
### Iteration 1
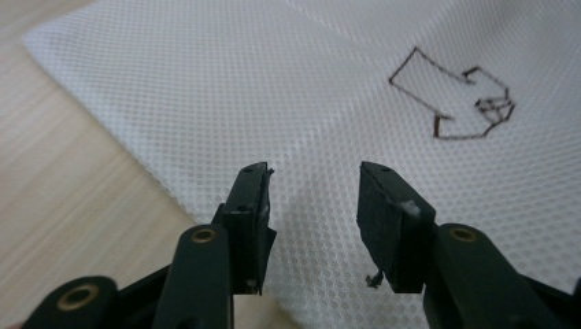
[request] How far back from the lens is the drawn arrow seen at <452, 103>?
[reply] 6.7 in

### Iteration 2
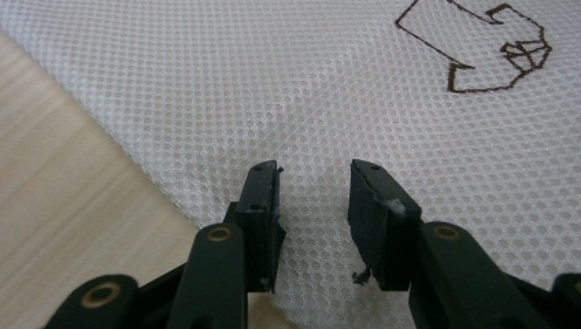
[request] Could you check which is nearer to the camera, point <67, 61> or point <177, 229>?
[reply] Point <177, 229>
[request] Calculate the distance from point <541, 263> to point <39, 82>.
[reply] 8.4 in
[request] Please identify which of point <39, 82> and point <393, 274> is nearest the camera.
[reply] Point <393, 274>

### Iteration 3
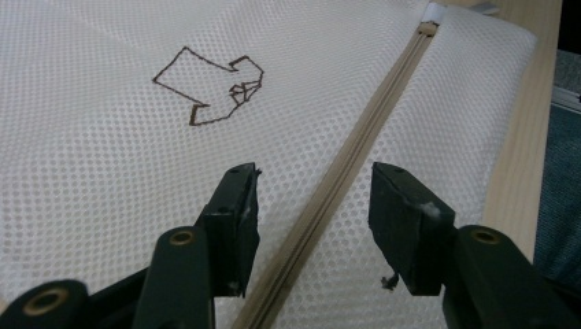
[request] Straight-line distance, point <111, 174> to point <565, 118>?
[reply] 12.7 in

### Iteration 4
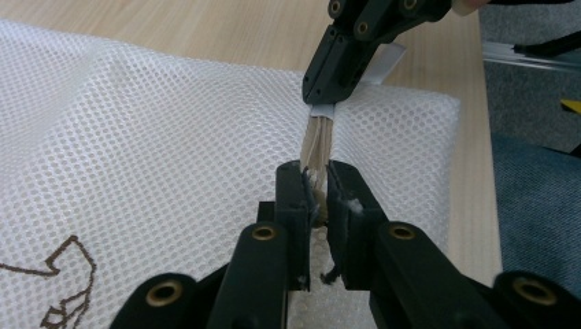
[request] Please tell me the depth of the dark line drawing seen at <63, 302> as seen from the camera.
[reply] 5.0 in
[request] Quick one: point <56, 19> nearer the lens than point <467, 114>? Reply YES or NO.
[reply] NO
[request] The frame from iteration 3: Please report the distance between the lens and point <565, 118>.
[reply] 9.1 in

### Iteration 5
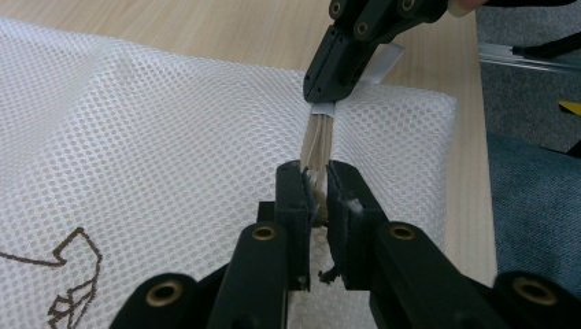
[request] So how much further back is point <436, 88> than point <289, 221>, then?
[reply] 4.2 in
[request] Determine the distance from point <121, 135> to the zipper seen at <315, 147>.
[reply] 4.3 in

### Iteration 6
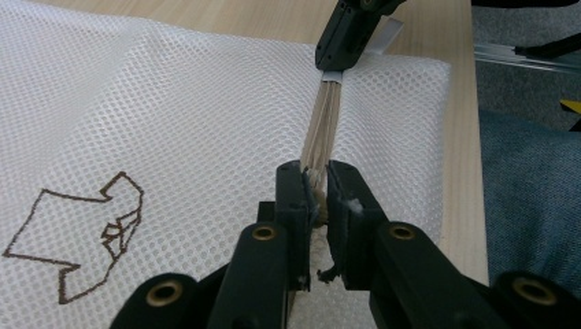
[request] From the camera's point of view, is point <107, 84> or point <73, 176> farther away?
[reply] Point <107, 84>
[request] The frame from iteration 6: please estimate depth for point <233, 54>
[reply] 8.2 in
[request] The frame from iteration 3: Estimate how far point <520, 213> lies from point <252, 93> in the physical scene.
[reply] 6.4 in
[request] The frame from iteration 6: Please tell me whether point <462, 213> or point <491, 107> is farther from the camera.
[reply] Point <491, 107>
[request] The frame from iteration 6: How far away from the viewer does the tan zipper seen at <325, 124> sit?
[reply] 6.8 in
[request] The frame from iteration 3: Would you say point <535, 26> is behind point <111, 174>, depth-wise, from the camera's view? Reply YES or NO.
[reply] YES
